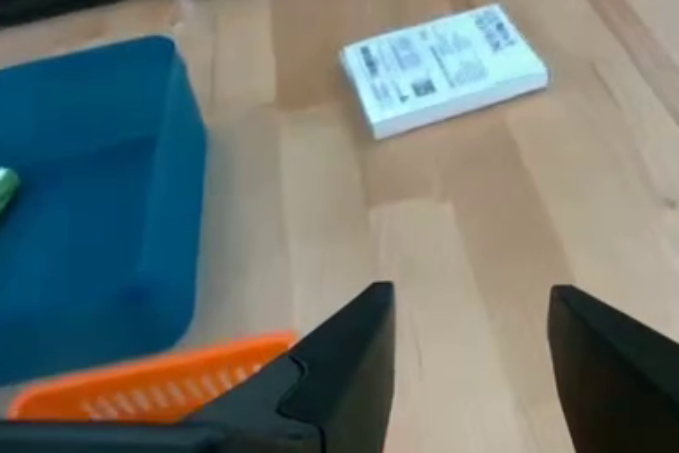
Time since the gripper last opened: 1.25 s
What is the depth value of the blue bin at pixel (102,206) (centimetres)? Return JSON.
Answer:
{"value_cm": 35.6}
Need the white printed packet at pixel (441,70)'s length. [centimetres] Return JSON.
Answer:
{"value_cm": 11.6}
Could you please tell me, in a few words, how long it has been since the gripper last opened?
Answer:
1.25 s
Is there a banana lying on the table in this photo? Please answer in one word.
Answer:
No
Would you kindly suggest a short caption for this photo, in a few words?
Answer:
Robot gripper above a wooden tabletop
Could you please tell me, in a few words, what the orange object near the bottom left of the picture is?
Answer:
An orange slotted plastic basket
